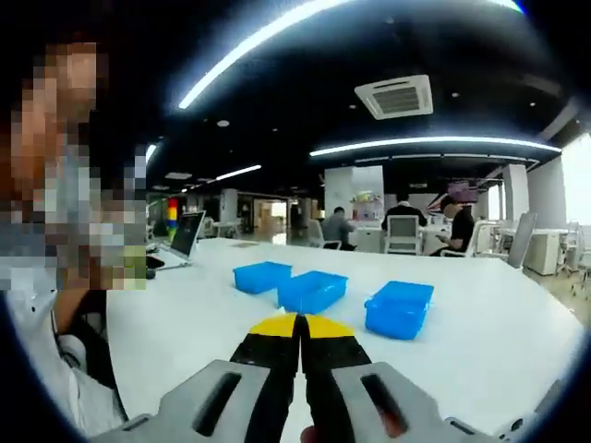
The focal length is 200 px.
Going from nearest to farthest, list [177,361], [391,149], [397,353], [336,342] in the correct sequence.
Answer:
[336,342], [177,361], [397,353], [391,149]

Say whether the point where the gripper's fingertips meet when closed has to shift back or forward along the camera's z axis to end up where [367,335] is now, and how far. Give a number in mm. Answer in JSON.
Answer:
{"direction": "forward", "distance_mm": 188}

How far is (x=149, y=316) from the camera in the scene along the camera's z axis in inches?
12.66

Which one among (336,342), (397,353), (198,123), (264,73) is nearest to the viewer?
(336,342)

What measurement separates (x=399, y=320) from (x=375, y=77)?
2392 millimetres

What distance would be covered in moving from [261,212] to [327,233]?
90.66 inches

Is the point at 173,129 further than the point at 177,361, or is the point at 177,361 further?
the point at 173,129

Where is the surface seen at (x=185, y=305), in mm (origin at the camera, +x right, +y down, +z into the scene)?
(-295, 215, 413)

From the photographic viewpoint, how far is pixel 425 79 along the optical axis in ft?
4.35

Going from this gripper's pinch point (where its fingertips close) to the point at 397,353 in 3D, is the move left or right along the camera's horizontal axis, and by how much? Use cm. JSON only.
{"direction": "right", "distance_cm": 15.5}

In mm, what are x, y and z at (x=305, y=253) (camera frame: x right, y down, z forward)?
(39, 183, 1176)

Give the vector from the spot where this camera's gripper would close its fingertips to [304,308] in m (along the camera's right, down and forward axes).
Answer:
(0.001, 0.136, 0.280)

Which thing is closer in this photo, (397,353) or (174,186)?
(397,353)

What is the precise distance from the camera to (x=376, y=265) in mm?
839

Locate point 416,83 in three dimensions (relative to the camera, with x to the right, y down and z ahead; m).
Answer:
(1.301, -1.539, 1.441)

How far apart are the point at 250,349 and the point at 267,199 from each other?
498.3 cm

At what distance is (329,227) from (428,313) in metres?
2.86

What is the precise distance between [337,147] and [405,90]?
7.230 feet

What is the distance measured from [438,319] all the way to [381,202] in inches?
152.23

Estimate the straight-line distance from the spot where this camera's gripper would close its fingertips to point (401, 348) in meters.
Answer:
0.27

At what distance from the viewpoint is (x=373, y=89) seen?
5.757 feet

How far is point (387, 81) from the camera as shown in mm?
1558

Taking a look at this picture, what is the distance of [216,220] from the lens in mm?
5120

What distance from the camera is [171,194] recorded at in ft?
16.22

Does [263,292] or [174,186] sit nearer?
[263,292]

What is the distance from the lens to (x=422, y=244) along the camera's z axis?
2.43 m

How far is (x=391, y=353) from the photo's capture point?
24.8 cm
